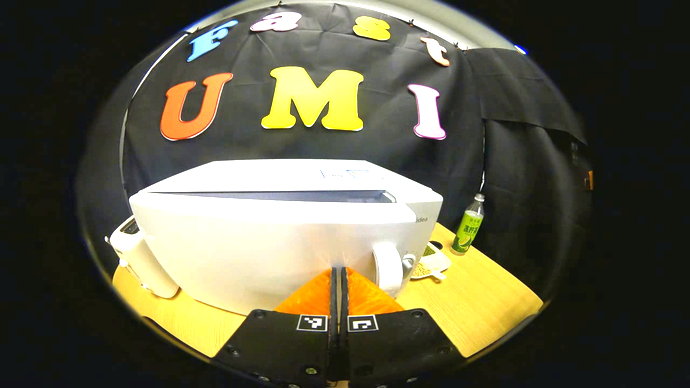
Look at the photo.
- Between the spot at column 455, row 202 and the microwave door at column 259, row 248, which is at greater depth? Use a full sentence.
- When the spot at column 455, row 202 and the microwave door at column 259, row 248 are compared by camera distance, the farther is the spot at column 455, row 202.
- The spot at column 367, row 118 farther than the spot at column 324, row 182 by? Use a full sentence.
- Relative to the spot at column 324, row 182, the spot at column 367, row 118 is further back by 371 mm.
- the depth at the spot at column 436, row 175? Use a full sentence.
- The range from the camera to the spot at column 436, row 175 is 650 mm.
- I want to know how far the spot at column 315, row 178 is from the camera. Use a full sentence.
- The range from the camera to the spot at column 315, row 178 is 201 mm.
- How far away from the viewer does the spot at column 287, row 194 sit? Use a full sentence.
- From the viewpoint of this photo, the spot at column 287, row 194 is 154 mm away.
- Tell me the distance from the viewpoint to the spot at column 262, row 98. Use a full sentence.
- The scene depth at the spot at column 262, row 98 is 445 mm.
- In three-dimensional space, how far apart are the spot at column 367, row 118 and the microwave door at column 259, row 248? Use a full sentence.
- The straight-line distance between the spot at column 367, row 118 and the microwave door at column 259, row 248 is 594 mm.
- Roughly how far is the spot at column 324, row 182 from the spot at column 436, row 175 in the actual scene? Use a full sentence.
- The distance from the spot at column 324, row 182 to the spot at column 436, row 175 is 630 mm.
